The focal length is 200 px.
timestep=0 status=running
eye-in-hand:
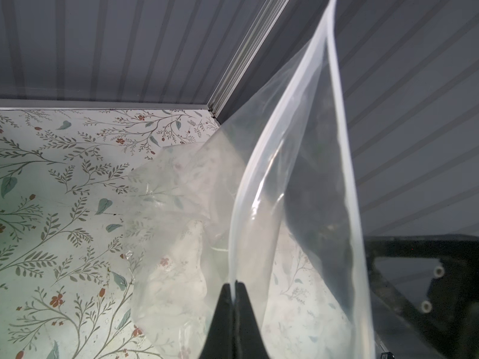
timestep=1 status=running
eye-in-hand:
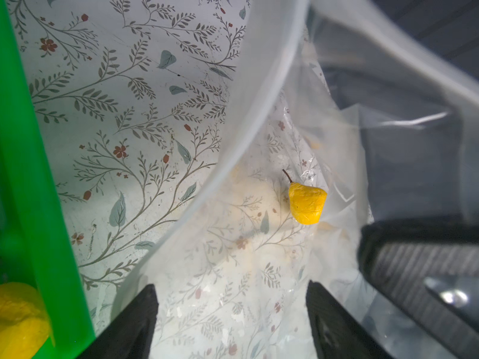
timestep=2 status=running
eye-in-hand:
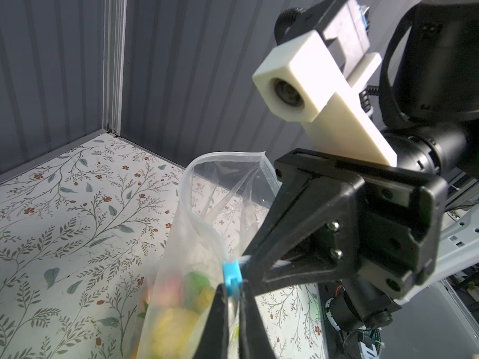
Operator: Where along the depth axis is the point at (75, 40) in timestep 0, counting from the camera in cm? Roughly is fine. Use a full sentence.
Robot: The estimated depth of the point at (75, 40) in timestep 0 from the camera is 34 centimeters.
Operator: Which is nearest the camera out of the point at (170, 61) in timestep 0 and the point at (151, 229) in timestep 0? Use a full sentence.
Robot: From the camera's viewpoint, the closer of the point at (170, 61) in timestep 0 and the point at (151, 229) in timestep 0 is the point at (151, 229) in timestep 0.
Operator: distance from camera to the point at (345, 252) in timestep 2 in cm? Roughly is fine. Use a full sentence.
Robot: Seen from the camera, the point at (345, 252) in timestep 2 lies at a depth of 13 centimeters.
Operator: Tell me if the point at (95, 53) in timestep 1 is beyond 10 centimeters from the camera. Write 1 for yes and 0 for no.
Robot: 1
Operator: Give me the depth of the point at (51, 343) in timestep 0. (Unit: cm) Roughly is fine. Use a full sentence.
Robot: The camera is separated from the point at (51, 343) in timestep 0 by 22 centimeters.
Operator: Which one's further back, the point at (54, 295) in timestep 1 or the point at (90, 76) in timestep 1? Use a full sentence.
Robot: Checking the point at (54, 295) in timestep 1 against the point at (90, 76) in timestep 1, the farther from the camera turns out to be the point at (90, 76) in timestep 1.
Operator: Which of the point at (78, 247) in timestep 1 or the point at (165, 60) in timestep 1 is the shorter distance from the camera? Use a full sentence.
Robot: Comparing the point at (78, 247) in timestep 1 and the point at (165, 60) in timestep 1, the smaller distance from the camera belongs to the point at (78, 247) in timestep 1.
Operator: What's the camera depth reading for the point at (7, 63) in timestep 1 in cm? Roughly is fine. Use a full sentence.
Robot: The image puts the point at (7, 63) in timestep 1 at a depth of 10 centimeters.
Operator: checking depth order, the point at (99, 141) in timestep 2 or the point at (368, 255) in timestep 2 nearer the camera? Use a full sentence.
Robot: For the point at (99, 141) in timestep 2 versus the point at (368, 255) in timestep 2, closer to the camera is the point at (368, 255) in timestep 2.
